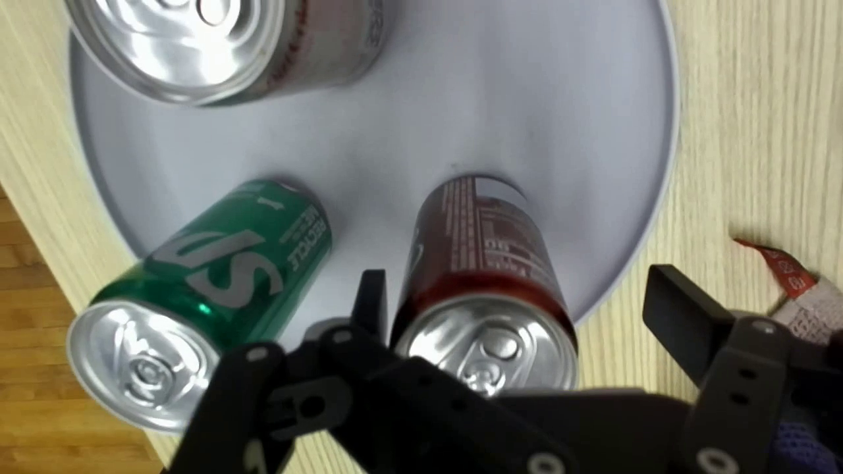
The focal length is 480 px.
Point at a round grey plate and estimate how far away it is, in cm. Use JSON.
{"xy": [519, 91], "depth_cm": 20.5}
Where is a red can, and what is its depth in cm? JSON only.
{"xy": [481, 320], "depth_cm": 13.7}
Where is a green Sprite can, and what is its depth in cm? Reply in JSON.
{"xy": [206, 298], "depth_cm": 15.3}
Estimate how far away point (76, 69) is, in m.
0.21
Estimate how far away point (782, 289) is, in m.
0.23
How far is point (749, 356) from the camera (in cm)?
9.9
